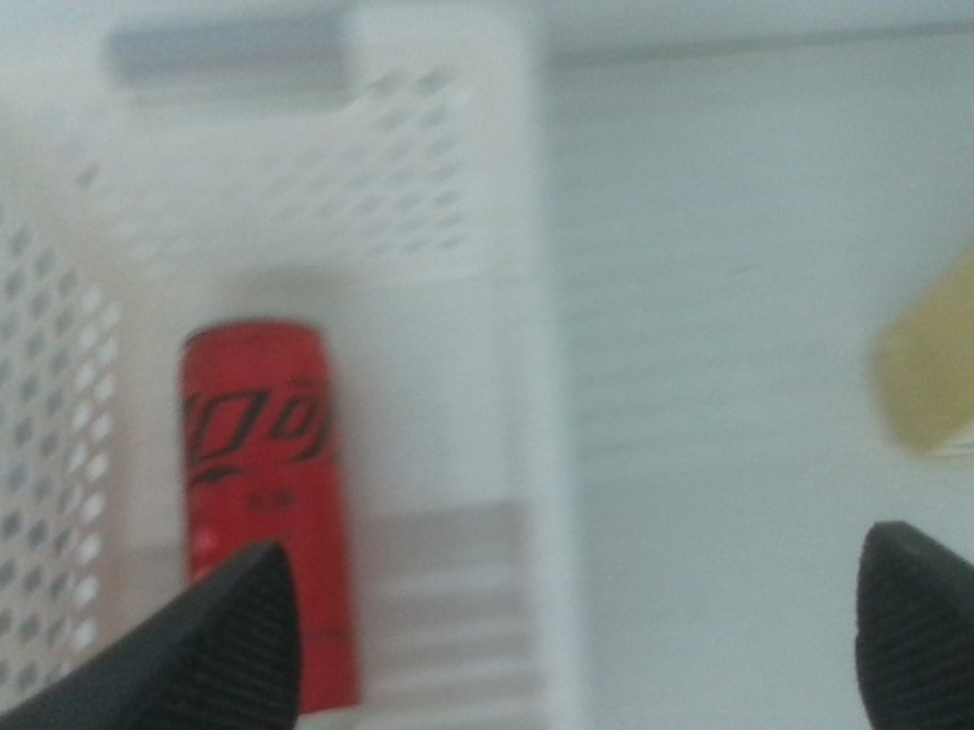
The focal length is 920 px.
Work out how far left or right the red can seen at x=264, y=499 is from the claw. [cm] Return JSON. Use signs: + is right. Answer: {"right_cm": -9.6}
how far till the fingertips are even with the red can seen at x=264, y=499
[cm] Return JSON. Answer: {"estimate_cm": 16.7}
